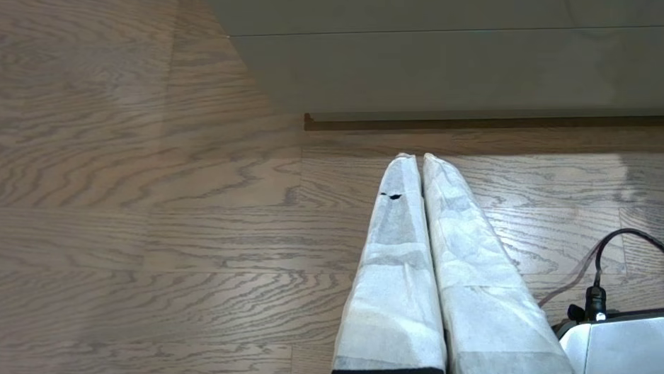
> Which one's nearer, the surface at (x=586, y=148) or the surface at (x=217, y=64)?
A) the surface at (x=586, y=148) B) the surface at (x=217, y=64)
A
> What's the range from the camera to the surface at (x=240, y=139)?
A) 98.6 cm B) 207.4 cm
A
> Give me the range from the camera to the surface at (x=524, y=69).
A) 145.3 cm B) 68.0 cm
B
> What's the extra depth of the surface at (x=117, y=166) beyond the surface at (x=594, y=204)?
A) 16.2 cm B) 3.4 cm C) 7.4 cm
A
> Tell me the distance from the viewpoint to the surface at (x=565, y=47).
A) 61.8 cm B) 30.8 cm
A
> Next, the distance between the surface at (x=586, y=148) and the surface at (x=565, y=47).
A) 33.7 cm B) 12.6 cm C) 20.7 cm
A
